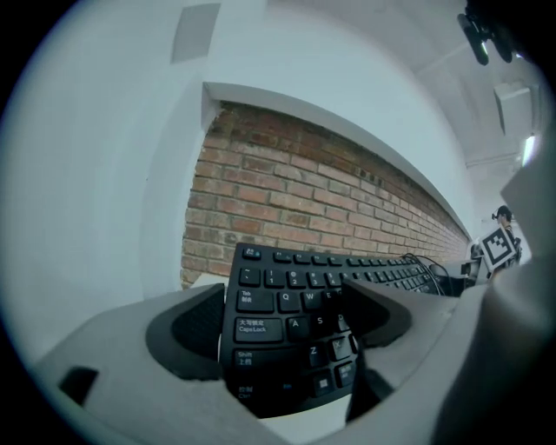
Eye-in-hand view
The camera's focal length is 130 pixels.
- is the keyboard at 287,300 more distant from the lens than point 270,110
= No
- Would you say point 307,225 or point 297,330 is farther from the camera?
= point 307,225
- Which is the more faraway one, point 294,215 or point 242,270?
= point 294,215
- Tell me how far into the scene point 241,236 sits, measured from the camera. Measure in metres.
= 0.468
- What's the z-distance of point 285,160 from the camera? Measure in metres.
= 0.493
